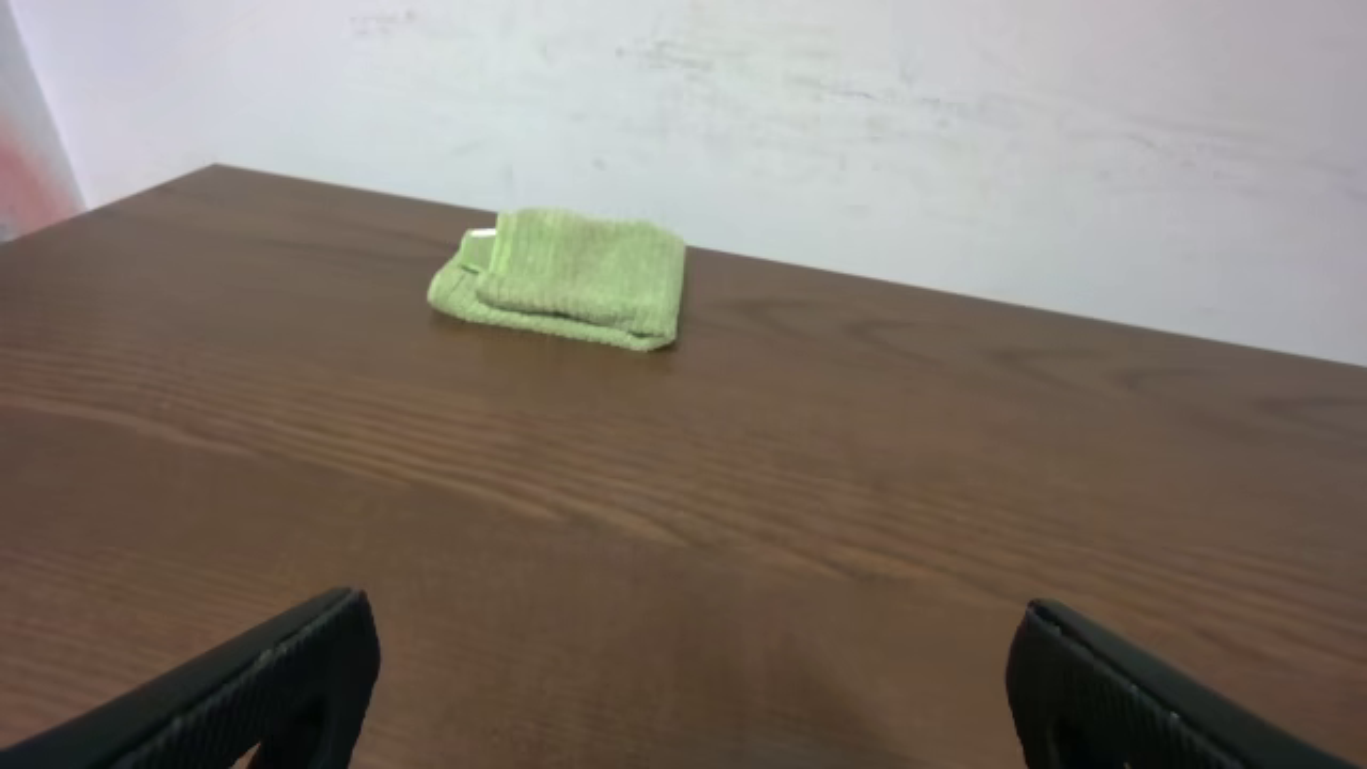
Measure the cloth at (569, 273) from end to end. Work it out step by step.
Actual size: about 16.2 cm
Edge pixels: (454, 254), (680, 293)
Apparent size = sqrt((680 - 454)^2 + (293 - 254)^2) = 229 px
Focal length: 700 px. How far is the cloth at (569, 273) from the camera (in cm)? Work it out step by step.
Distance from the camera = focal length * actual size / apparent size = 700 * 16.2 / 229 = 49.5 cm
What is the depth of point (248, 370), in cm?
40.5
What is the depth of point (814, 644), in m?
0.292
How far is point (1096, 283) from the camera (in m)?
0.620
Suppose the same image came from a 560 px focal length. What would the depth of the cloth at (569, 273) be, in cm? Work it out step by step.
Distance from the camera = focal length * actual size / apparent size = 560 * 16.2 / 229 = 39.6 cm
